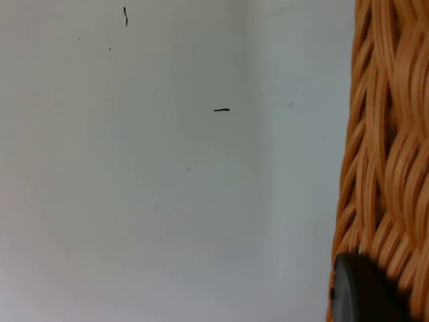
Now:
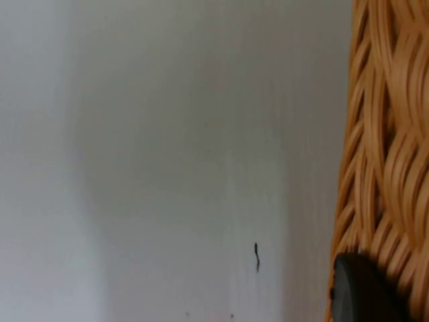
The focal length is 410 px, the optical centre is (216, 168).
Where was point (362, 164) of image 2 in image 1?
moved
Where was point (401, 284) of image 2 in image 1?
on the gripper
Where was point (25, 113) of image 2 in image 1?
out of view
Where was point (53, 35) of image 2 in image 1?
out of view
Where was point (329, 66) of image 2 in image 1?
out of view
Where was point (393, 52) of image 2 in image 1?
moved
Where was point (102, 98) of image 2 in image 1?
out of view
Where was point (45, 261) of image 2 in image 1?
out of view
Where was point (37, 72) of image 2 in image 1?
out of view
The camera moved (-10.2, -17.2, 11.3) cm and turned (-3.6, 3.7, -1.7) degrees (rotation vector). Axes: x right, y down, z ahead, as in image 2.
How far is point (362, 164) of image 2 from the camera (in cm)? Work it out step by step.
Match in image 1: it moved, so can't triangulate
Estimated depth: about 11.9 cm
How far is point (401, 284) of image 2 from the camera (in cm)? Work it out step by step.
Match in image 1: it moves with the camera, so can't triangulate
Estimated depth: about 10.2 cm
